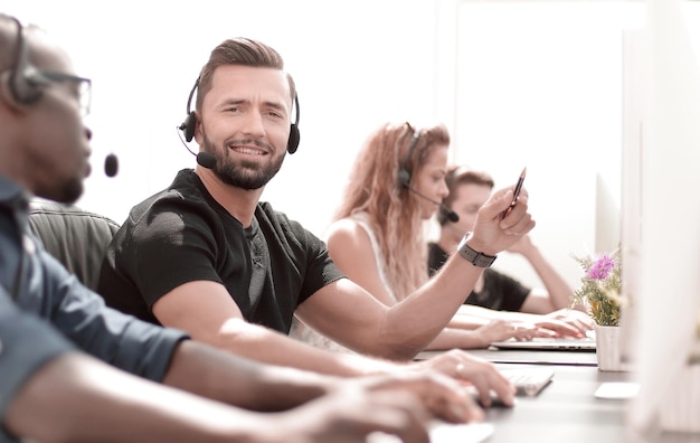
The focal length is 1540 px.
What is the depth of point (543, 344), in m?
2.792
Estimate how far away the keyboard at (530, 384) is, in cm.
210.9
